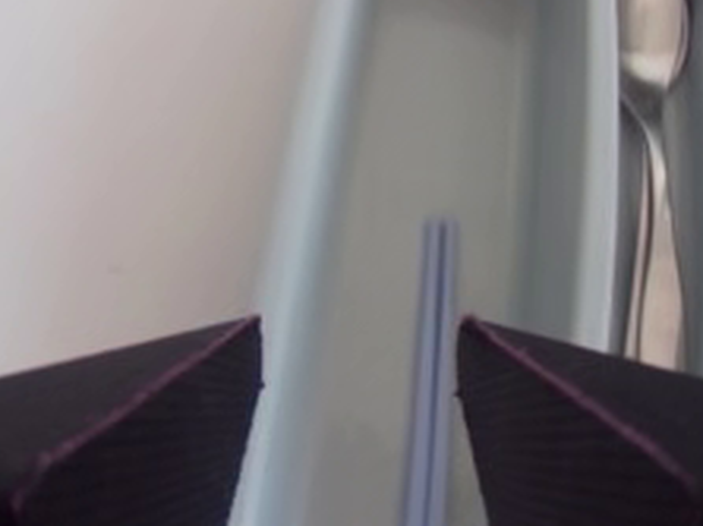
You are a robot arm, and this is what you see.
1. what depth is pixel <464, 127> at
25.0 centimetres
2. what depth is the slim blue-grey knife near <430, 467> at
21.9 centimetres
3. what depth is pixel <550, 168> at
22.4 centimetres
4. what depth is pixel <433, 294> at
23.4 centimetres
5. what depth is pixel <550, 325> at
20.0 centimetres
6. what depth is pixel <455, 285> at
23.5 centimetres
